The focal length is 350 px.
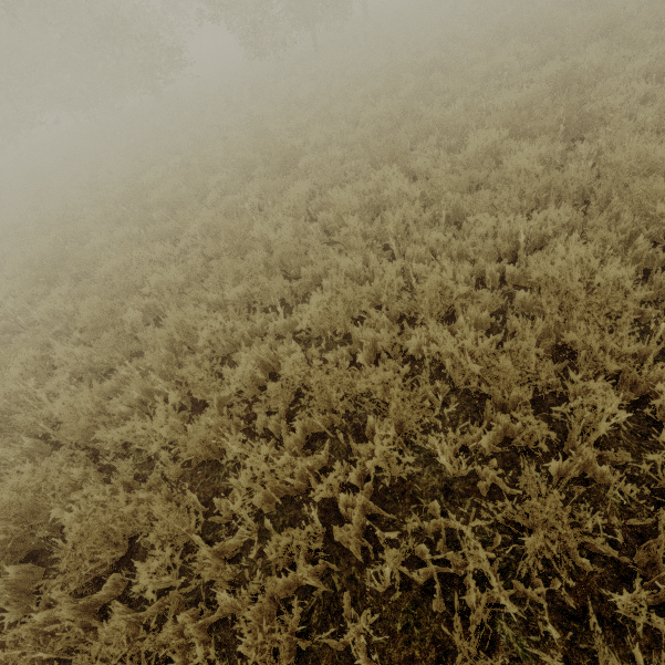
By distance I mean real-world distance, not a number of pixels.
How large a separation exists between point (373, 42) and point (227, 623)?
2132cm

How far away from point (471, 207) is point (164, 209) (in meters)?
7.42

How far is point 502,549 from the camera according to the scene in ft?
8.36

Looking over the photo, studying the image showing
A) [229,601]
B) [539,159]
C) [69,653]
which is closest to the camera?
[229,601]

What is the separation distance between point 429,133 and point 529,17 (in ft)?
26.6

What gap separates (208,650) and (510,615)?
212 centimetres

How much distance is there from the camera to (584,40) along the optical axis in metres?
8.33

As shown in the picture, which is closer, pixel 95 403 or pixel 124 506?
pixel 124 506

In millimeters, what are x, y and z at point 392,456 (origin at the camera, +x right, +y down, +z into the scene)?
(529, 1088, 3127)

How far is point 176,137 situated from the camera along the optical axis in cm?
1364

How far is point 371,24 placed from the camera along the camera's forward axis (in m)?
19.7

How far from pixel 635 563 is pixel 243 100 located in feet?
59.5

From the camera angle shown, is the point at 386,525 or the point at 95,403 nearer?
the point at 386,525

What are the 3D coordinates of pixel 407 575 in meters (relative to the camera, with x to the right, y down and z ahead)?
(0.56, 1.79, 2.63)

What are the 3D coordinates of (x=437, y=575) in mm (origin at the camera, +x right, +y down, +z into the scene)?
(764, 1759, 2582)

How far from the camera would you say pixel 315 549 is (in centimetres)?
292

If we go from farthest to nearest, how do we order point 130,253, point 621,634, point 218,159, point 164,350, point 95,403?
point 218,159, point 130,253, point 164,350, point 95,403, point 621,634

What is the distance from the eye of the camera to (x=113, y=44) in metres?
16.6

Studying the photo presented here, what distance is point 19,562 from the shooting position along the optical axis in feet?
11.8

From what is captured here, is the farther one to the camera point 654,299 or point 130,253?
point 130,253

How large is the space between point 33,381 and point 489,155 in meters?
7.81

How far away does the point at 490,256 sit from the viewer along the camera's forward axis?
4.51 m

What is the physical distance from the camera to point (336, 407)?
11.4 feet
